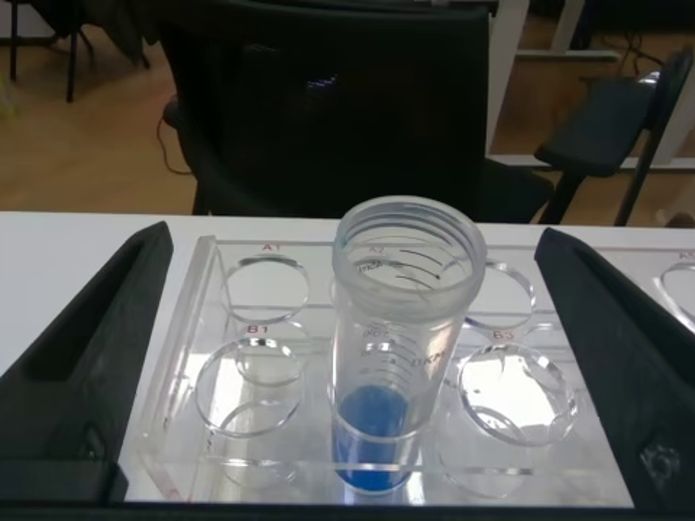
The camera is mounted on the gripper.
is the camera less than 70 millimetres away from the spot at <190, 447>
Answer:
no
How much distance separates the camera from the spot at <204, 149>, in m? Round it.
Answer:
About 0.63 metres.
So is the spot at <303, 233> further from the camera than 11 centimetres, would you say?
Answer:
yes
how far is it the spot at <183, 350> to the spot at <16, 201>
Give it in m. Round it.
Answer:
1.63 metres or so.
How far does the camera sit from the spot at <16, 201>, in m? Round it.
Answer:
Maybe 1.40 metres.
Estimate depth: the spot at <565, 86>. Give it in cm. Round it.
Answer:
That's 208 centimetres.
